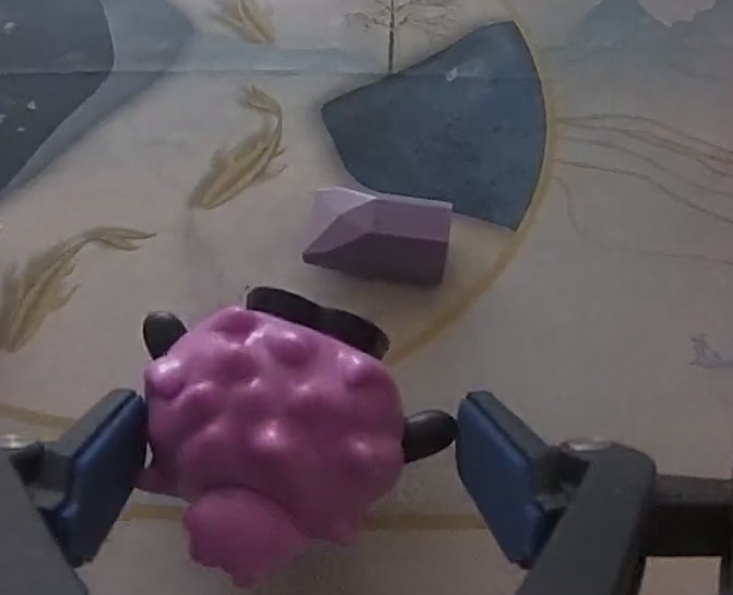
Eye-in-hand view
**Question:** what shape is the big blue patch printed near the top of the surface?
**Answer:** a curved wedge, like a fan

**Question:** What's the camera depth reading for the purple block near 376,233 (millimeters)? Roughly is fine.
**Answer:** approximately 203mm

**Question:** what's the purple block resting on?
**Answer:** a printed surface with fish drawings

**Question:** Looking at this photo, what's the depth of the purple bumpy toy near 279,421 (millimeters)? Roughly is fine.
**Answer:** approximately 124mm

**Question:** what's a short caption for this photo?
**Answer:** bumpy toy between gripper jaws

